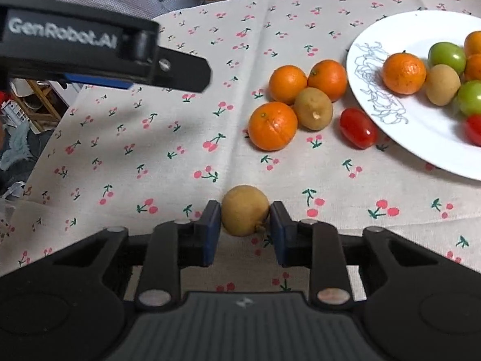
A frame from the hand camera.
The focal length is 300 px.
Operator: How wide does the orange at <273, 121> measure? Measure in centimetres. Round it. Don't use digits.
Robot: three centimetres
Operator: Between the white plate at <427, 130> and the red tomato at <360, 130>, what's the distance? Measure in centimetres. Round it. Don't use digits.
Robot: five centimetres
